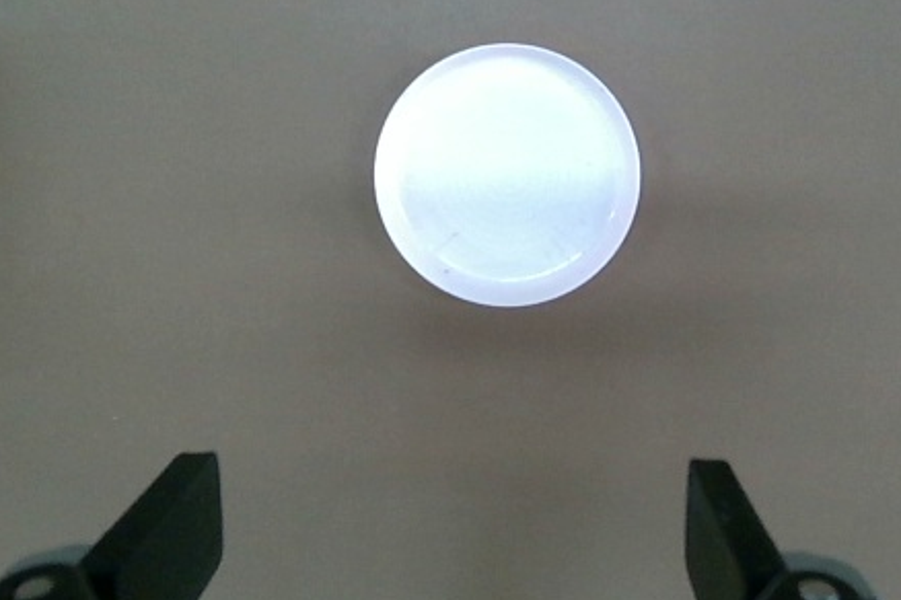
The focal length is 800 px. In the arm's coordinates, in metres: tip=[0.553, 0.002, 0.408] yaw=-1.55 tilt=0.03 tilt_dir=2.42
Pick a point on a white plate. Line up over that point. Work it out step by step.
White plate: at (505, 153)
Going straight down, the gripper lands at: (505, 192)
Gap right in the image: about 0.000 m
Gap up in the image: about 0.029 m
Image right, in the arm's axes = (cos(yaw), sin(yaw)) = (cos(-1.55), sin(-1.55)) = (0.021, -1.000)
Image up, in the arm's axes = (-sin(yaw), cos(yaw)) = (1.000, 0.021)
Move = gap right * image right + gap up * image up = 0.000 * (0.021, -1.000) + 0.029 * (1.000, 0.021) = (0.029, 0.001) m
New position = tip + move = (0.553, 0.002) + (0.029, 0.001) = (0.582, 0.003) m
Length of the move = sqrt(0.029^2 + 0.001^2) = 0.029 m
Lined up already (within 0.02 m)? 0.029 >= 0.02, so no
